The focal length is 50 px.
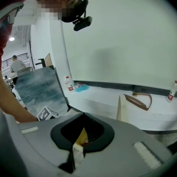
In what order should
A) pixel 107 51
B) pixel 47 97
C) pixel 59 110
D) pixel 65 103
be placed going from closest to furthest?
pixel 107 51 < pixel 47 97 < pixel 59 110 < pixel 65 103

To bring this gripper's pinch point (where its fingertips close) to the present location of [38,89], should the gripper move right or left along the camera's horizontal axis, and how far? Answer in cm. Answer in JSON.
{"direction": "left", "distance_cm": 53.5}

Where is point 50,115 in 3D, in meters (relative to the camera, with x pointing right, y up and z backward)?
(-0.134, -0.099, -0.152)

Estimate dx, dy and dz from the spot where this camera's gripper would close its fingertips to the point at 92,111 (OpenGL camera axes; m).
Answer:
(0.068, -0.220, -0.482)

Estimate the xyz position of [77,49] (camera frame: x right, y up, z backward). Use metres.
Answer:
(-0.134, 0.472, -0.534)

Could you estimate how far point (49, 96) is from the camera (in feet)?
1.844

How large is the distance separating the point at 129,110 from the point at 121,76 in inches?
11.95

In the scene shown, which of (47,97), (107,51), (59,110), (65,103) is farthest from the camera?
(65,103)

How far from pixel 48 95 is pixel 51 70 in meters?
0.311

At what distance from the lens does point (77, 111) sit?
821 millimetres

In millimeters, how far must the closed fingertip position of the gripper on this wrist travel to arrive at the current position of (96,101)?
393

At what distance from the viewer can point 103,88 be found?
65.8 centimetres

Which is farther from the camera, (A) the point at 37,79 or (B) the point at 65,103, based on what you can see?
(B) the point at 65,103

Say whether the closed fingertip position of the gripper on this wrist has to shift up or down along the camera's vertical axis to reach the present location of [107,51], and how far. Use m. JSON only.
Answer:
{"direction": "up", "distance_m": 0.381}

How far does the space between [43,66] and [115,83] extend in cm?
104.9

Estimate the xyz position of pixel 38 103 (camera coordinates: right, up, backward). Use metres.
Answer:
(-0.571, -0.181, -0.449)

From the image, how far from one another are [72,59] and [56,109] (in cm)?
74.7

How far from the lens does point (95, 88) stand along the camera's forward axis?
700mm

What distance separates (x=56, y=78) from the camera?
0.616 meters

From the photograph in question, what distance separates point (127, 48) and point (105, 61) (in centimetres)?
22.4

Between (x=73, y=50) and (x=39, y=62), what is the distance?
542mm

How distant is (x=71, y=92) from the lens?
27.64 inches

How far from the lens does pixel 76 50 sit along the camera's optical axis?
1.788 feet

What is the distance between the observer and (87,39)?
1.378ft

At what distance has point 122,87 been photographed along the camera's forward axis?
0.555 meters

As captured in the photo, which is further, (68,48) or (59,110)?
(59,110)

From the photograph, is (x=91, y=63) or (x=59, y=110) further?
(x=59, y=110)
